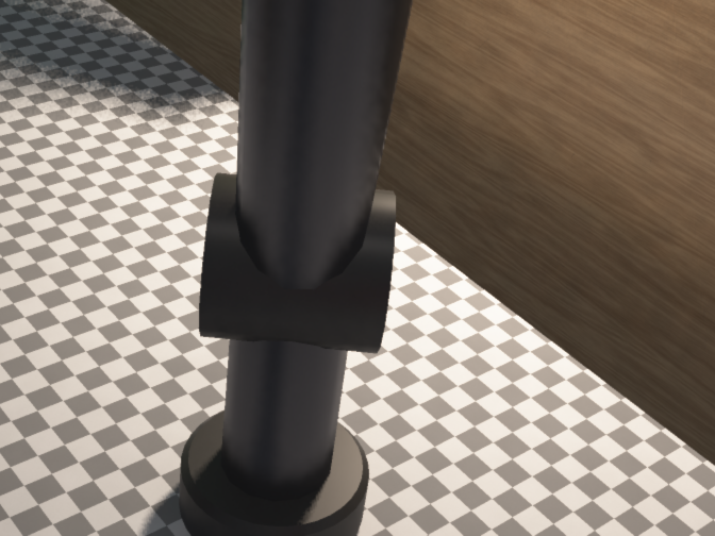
Question: What's the camera's distance to the point at <275, 503>?
Answer: The point at <275, 503> sits about 613 millimeters away.

Question: How much further from the camera does the point at <398, 303> appear to be than the point at <372, 301>?
Answer: I'd say 289 millimeters.

Question: Is the point at <295, 184> out past 790 millimeters from the camera? Answer yes or no.
Answer: no

Question: Okay, the point at <205, 397> versus the point at <312, 348>: which one's closer to the camera?
Answer: The point at <312, 348>, I think.

Question: How far are the point at <300, 4> and the point at <275, 503> from each other?
Answer: approx 308 millimeters

Question: Next, the distance between the point at <205, 397> and the point at <372, 301>.
Answer: I get 224 millimeters.

Question: What depth does the camera see the point at <300, 4> at?
Answer: Roughly 383 millimeters from the viewpoint.

